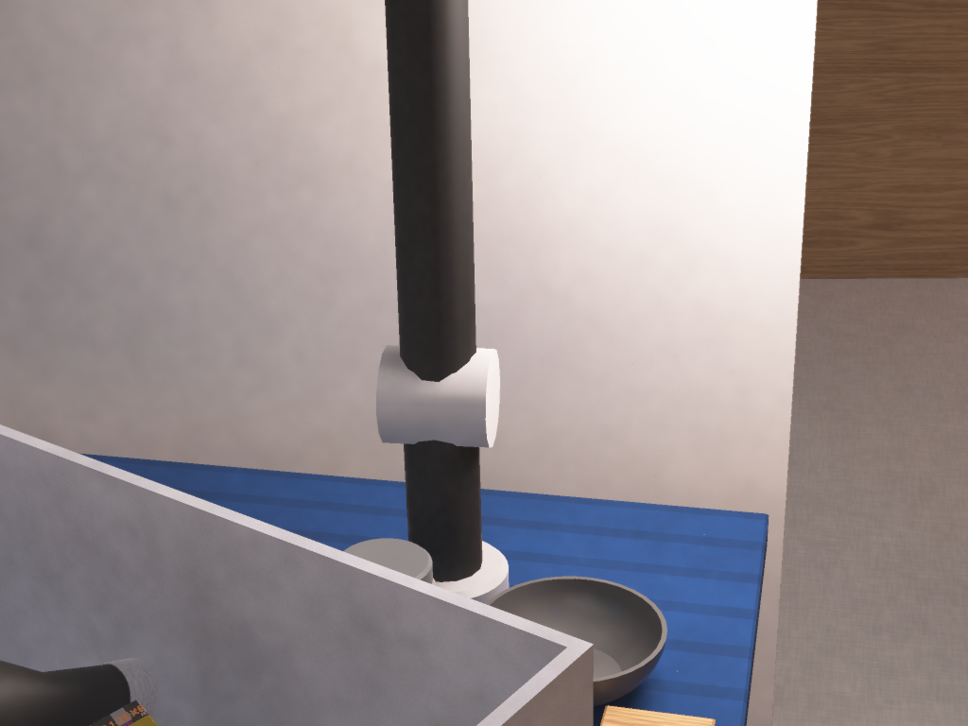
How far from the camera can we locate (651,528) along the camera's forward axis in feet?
3.560

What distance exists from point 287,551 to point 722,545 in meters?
0.493

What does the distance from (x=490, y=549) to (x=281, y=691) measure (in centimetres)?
33.2

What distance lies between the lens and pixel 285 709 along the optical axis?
679mm

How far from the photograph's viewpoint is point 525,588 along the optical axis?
0.946 m

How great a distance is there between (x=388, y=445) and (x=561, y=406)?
0.157 metres

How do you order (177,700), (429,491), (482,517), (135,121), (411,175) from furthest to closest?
1. (135,121)
2. (482,517)
3. (429,491)
4. (411,175)
5. (177,700)

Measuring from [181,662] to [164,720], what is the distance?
0.045 metres

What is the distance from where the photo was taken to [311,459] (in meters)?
1.290

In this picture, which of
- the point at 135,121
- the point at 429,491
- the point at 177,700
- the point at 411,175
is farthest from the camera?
the point at 135,121

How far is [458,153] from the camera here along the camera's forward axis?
85.9 centimetres

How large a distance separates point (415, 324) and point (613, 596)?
0.711ft

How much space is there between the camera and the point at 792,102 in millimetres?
1079

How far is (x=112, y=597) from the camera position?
73.4cm

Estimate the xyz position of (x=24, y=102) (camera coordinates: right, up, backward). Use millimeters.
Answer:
(-375, 212, -1219)

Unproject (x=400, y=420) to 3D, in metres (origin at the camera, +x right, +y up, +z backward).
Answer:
(-0.051, -0.035, -0.909)

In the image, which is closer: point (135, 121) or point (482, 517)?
point (482, 517)

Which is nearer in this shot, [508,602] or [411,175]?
[411,175]

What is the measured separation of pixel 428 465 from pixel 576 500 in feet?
0.754

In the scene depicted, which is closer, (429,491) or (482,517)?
(429,491)

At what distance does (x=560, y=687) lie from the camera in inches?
21.54

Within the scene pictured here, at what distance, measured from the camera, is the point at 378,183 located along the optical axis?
1.176 metres

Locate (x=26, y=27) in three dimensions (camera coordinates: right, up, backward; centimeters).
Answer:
(-36.5, 26.7, -119.3)
